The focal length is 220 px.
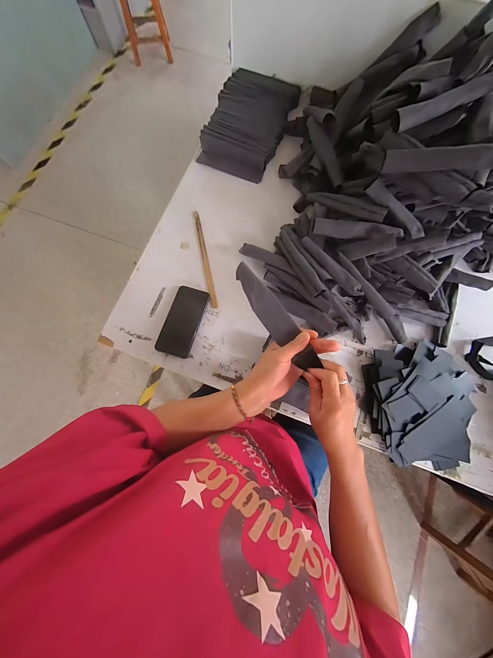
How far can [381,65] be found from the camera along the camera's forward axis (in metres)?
0.483

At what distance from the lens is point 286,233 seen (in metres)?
0.533

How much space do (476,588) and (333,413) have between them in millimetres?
1526

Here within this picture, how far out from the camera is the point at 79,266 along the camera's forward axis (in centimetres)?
143.6

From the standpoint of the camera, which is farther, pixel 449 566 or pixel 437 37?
pixel 449 566

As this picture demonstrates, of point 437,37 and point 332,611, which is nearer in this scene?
point 332,611

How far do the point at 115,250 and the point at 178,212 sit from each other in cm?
120.3

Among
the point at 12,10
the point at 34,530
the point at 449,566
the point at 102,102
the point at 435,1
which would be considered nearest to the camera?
the point at 34,530

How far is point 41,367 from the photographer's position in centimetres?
127.1

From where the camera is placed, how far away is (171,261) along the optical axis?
0.563 metres

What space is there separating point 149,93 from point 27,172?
41.57 inches

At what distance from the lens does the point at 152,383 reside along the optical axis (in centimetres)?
125.5

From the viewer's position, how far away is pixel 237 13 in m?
0.566

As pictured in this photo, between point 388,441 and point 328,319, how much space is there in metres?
0.282

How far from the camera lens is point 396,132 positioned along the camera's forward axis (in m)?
0.410

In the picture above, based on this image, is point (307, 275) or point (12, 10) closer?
point (307, 275)

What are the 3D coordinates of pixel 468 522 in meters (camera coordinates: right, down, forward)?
(1.045, 0.912, 1.044)

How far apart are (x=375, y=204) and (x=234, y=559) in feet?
2.029

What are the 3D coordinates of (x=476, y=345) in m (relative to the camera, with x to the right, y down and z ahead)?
(0.542, 0.038, 0.522)

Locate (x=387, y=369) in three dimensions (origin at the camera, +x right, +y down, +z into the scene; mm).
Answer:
(306, 89, 483)

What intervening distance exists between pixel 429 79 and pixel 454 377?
0.580m

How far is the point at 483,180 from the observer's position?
0.398 m

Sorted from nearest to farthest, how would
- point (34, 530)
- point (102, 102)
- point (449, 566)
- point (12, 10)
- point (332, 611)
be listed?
point (34, 530) < point (332, 611) < point (449, 566) < point (12, 10) < point (102, 102)
